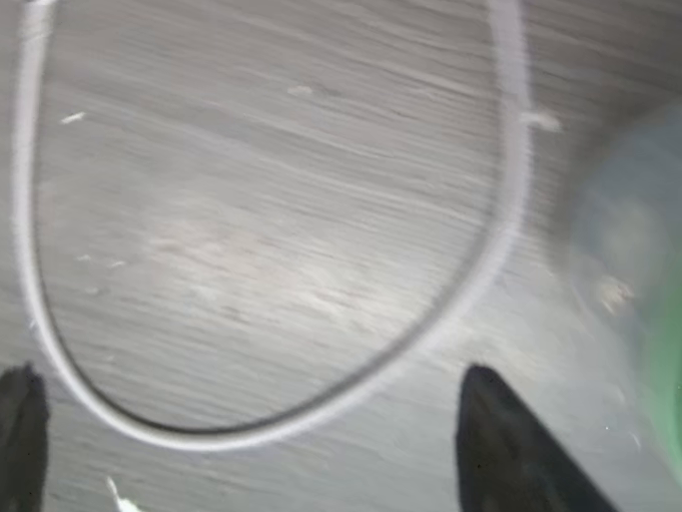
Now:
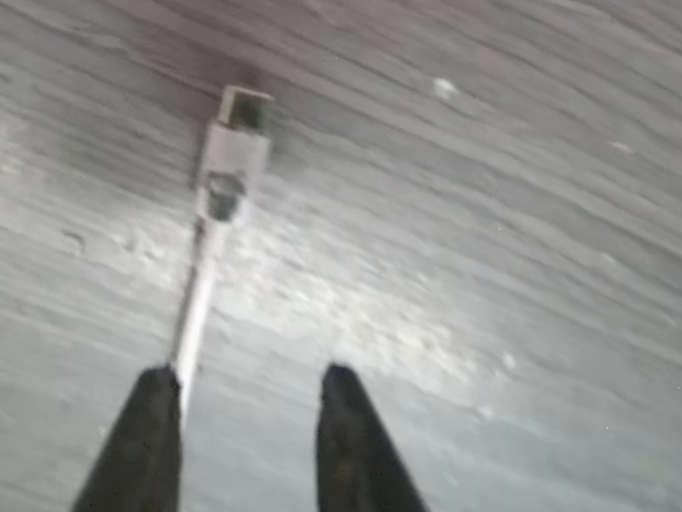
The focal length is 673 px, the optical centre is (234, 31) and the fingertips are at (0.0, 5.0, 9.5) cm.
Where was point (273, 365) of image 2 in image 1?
[147, 109]
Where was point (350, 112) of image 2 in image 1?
out of view
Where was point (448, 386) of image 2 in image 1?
[266, 114]
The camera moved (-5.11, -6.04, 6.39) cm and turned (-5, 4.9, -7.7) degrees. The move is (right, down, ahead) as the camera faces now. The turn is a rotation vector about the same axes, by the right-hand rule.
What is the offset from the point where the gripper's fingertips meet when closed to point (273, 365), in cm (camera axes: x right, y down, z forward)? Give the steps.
Match in image 1: (147, 109)
Lens distortion: small
Corrected for the turn = (147, 109) rotated by (5, -4.9, 7.7) degrees = (83, 34)
Shift in y = 34 - 365 = -331 px
Pixels from centre = 34 - 31 = 3 px
Depth = (focal length * move down - pixels from centre * move ahead) / shift = (673 * (-6.04) - 3 * 6.39) / (-331) = (-4064.92 - 19.17) / (-331) = -4084.09 / (-331) = 12.3 cm
Right of the camera: about 0.7 cm
Down from the camera: about 5.7 cm
Offset = (right, down, depth) - fingertips = (0.7, 5.7, 12.3) - (0.0, 5.0, 9.5) = (0.7, 0.7, 2.8) cm
Is that point where the fingertips would close? no
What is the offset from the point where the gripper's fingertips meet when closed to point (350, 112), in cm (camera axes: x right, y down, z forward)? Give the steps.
Match in image 1: out of view, so can't triangulate
Depth by eye: about 11.7 cm
Right of the camera = (x - centre x) * depth / focal length = (350 - 234) * 11.7 / 673 = 2.0 cm
Down from the camera = (y - centre y) * depth / focal length = (112 - 31) * 11.7 / 673 = 1.4 cm
Offset = (right, down, depth) - fingertips = (2.0, 1.4, 11.7) - (0.0, 5.0, 9.5) = (2.0, -3.6, 2.2) cm
Is that point where the fingertips would close? no
